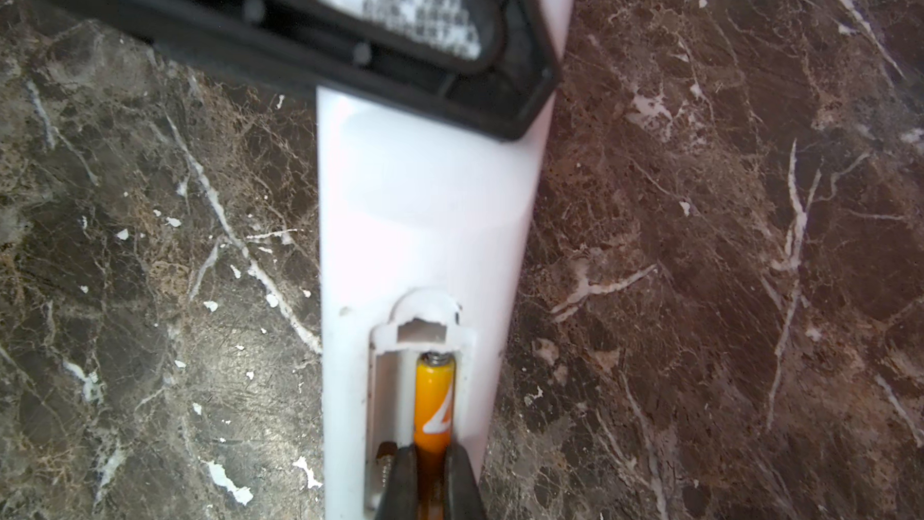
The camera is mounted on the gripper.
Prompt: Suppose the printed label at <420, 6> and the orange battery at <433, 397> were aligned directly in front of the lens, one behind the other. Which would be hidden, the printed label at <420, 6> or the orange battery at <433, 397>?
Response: the orange battery

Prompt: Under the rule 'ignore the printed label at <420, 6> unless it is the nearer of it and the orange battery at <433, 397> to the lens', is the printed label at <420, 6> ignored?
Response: no

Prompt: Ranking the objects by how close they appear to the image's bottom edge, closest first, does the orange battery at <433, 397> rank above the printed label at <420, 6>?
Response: yes

